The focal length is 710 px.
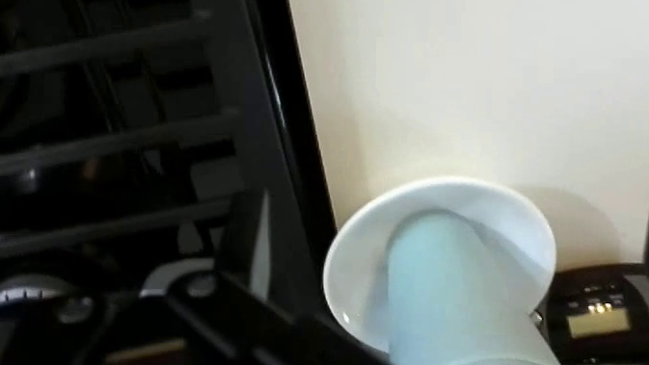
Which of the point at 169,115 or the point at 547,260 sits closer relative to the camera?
the point at 169,115

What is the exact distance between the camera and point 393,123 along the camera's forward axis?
394 millimetres

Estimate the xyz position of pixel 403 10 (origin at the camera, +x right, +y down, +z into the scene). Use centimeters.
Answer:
(4.1, -8.9, 35.7)

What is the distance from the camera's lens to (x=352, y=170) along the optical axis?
411 millimetres

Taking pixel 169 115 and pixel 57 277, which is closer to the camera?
pixel 169 115

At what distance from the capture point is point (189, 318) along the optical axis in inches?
4.35

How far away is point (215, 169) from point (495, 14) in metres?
0.17

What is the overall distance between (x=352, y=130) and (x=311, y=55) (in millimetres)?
52

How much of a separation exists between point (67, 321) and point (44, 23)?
284 millimetres

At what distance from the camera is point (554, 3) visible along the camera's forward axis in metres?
0.36

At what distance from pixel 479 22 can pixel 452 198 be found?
10.1 centimetres

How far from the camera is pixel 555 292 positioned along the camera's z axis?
44.8cm

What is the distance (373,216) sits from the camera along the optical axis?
1.299 feet

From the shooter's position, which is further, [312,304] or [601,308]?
[601,308]

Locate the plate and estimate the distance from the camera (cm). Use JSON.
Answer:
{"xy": [361, 272], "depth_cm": 40.9}

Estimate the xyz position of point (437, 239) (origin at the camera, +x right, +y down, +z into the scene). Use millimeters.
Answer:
(62, 31, 394)

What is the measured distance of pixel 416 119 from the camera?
0.39 m

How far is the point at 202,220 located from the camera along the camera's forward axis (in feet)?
1.33
